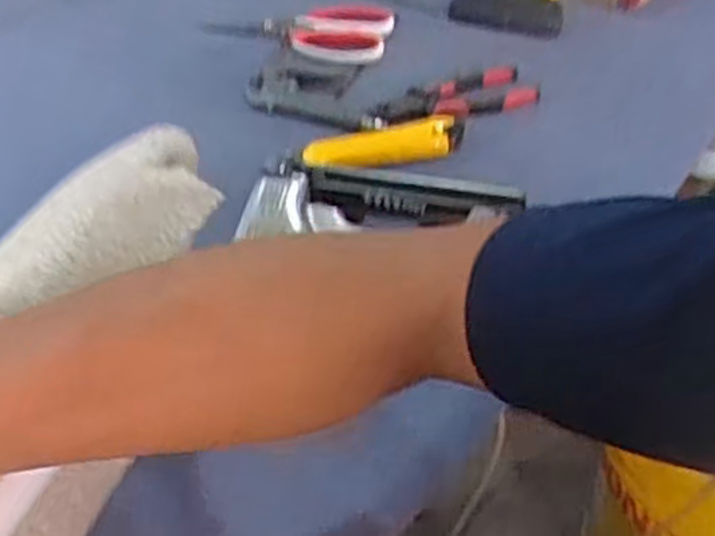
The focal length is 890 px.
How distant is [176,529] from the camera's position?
454 millimetres

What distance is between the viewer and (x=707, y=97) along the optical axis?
2.680 feet

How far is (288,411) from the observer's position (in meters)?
0.34

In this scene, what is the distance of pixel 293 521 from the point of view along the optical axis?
0.48 meters

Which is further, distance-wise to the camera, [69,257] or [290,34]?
[290,34]

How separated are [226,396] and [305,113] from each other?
453mm

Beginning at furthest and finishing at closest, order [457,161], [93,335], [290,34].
[290,34]
[457,161]
[93,335]

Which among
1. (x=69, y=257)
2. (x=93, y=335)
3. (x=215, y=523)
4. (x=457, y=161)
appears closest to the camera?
(x=93, y=335)

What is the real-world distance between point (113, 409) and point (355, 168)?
388mm

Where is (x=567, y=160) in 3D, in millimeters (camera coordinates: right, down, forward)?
(174, -89, 745)

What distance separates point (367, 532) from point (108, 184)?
0.784 feet

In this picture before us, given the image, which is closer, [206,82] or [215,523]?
[215,523]

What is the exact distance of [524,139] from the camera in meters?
0.75

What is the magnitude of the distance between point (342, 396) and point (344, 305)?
0.141 ft

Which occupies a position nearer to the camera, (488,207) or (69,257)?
(69,257)

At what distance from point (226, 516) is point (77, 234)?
182 mm

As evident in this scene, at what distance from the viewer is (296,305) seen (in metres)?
0.32

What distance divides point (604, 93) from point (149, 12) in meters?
0.46

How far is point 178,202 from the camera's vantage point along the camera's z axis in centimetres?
39.6

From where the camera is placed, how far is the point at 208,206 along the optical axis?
0.39m

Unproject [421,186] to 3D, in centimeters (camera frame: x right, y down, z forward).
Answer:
(4.6, -5.9, 64.7)

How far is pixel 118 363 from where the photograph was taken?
29.3cm

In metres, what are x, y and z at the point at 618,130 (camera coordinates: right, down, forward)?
(0.228, -0.120, 0.789)
